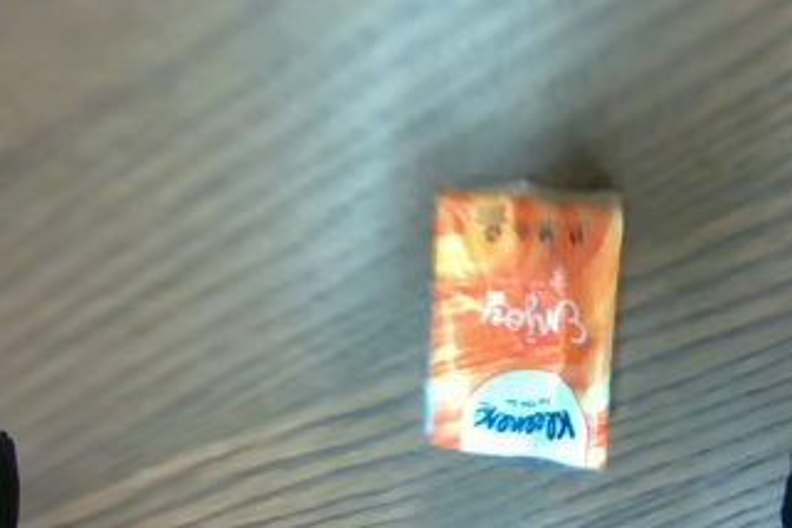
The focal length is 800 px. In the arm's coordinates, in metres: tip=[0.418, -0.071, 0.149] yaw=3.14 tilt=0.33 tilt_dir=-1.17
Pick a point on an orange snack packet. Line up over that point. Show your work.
Orange snack packet: pixel (526, 247)
Going straight down, the gripper lands at: (472, 252)
Gap right in the picture ≈ 0.015 m
Gap up in the picture ≈ 0.002 m
Picture right, in the arm's axes = (cos(yaw), sin(yaw)) = (cos(3.14), sin(3.14)) = (-1.000, 0.002)
Picture up, in the arm's axes = (-sin(yaw), cos(yaw)) = (-0.002, -1.000)
Move = gap right × picture right + gap up × picture up = 0.015 × (-1.000, 0.002) + 0.002 × (-0.002, -1.000) = (-0.015, -0.002) m
New position = tip + move = (0.418, -0.071) + (-0.015, -0.002) = (0.403, -0.073) m
Distance to move = √((-0.015)² + (-0.002)²) = 0.015 m
Already lined up (within 0.02 m)? 0.015 < 0.02, so yes
